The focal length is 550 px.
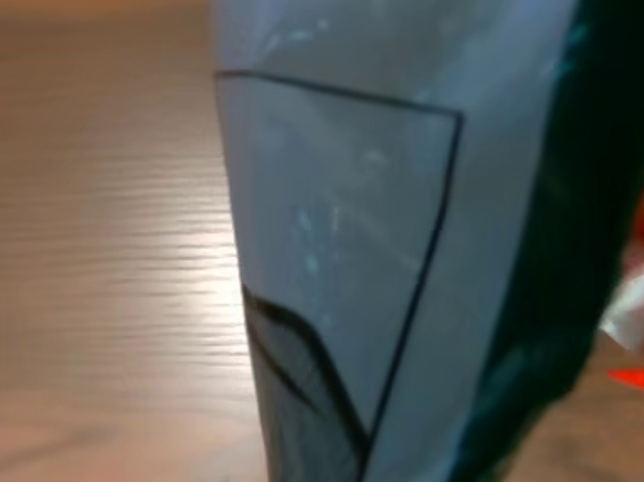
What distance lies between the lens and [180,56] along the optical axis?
0.178 meters

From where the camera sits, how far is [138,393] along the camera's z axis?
243 millimetres

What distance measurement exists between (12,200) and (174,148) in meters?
0.069

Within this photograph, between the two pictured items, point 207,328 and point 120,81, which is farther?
point 207,328

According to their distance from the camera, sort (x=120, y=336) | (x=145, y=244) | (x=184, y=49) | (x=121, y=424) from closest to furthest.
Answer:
(x=184, y=49), (x=145, y=244), (x=120, y=336), (x=121, y=424)

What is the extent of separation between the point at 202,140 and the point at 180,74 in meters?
0.022

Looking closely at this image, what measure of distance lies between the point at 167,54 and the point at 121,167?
0.144ft

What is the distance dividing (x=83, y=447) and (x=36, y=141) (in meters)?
0.152

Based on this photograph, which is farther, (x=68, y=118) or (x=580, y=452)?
(x=580, y=452)

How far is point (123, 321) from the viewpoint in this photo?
226 millimetres

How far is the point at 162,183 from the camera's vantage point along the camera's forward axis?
0.648 ft

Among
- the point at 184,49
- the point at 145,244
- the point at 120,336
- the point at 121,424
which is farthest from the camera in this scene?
the point at 121,424

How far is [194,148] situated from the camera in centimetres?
19.1

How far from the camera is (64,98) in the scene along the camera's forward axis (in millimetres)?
187

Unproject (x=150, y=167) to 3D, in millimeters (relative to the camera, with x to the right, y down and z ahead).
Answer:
(-61, -26, 195)

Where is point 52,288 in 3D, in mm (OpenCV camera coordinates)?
(-109, 19, 222)

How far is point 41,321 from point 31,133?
0.082 meters

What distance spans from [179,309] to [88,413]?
0.079m

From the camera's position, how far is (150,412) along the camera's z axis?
24.7 cm

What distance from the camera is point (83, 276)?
0.218m

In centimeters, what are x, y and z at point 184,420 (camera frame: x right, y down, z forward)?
(-6.3, 8.3, 24.8)

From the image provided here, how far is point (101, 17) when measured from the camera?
175mm

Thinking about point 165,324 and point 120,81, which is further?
point 165,324
